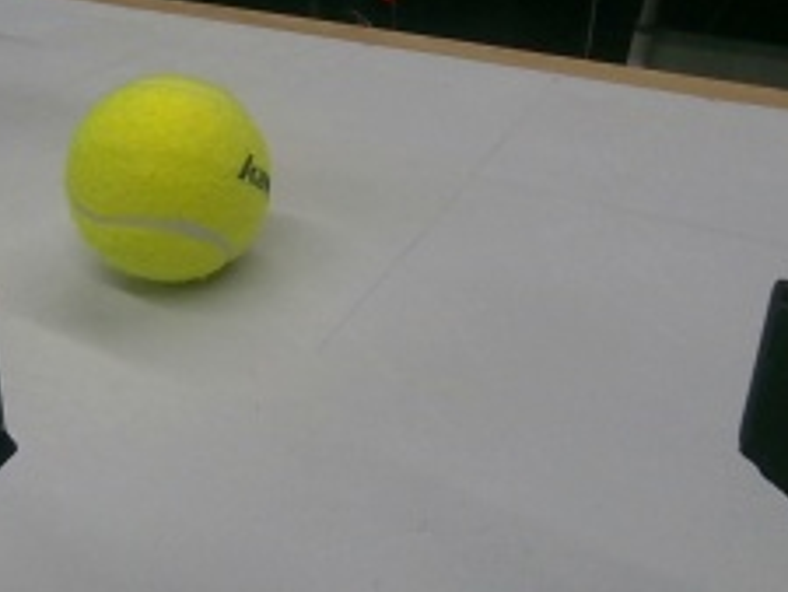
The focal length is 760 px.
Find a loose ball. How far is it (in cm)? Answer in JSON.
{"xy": [166, 180], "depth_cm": 21.7}
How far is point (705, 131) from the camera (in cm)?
36.0
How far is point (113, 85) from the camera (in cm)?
42.0
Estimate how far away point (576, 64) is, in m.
0.482
